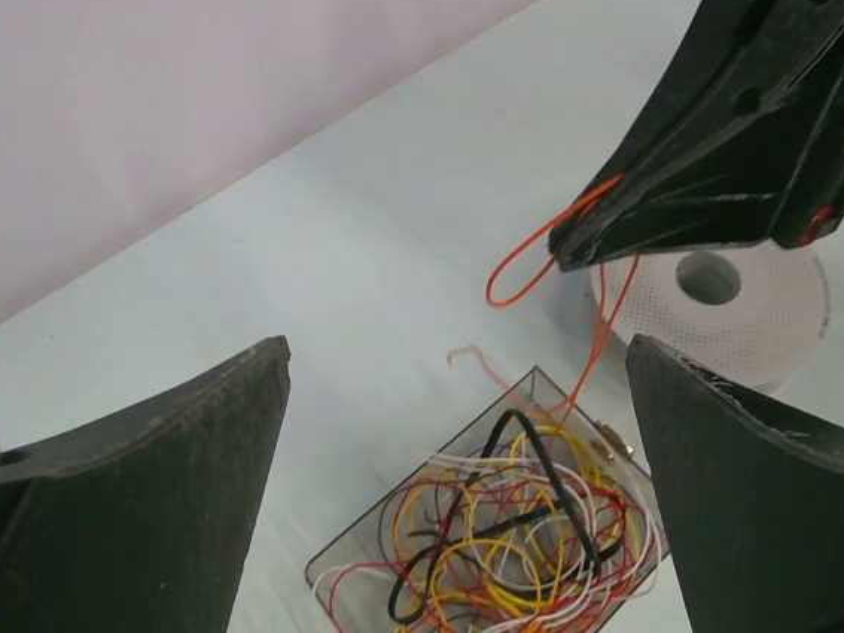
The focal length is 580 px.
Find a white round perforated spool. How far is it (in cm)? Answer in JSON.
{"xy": [758, 335], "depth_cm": 46.5}
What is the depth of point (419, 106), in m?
0.733
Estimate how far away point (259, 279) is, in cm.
60.3
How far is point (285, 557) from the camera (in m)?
0.457
